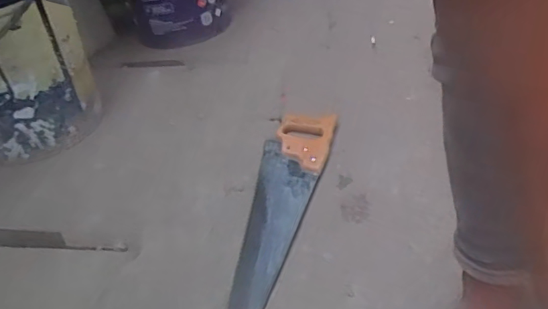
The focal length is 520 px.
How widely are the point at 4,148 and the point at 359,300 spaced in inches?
28.46

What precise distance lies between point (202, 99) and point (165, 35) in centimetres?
28.0

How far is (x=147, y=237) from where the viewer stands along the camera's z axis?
2.707ft

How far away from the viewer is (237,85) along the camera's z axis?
3.835 ft

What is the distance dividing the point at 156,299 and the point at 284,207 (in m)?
0.23

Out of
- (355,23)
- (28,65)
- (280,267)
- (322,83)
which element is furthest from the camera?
(355,23)

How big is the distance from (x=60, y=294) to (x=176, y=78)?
2.044 feet

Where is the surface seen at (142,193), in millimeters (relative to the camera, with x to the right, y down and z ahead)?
(-223, 66, 914)

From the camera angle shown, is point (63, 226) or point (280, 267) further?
point (63, 226)

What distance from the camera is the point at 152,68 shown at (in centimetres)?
130.2

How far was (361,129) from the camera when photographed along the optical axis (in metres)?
0.98

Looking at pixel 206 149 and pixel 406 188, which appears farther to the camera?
pixel 206 149

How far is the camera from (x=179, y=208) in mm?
869

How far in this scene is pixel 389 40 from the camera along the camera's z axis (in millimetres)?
1245

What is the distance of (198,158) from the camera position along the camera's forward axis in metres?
0.97

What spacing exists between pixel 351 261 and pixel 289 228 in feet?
0.34

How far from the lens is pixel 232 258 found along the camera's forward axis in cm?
76.5

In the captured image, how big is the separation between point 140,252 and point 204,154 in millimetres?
246

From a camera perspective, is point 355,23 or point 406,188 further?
point 355,23

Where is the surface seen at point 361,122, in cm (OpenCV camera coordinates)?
(16.9, -6.1, 99.2)

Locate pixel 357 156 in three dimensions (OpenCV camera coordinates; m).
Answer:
(0.149, 0.003, 0.928)

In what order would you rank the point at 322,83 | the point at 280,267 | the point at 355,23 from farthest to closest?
1. the point at 355,23
2. the point at 322,83
3. the point at 280,267

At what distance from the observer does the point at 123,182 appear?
955mm
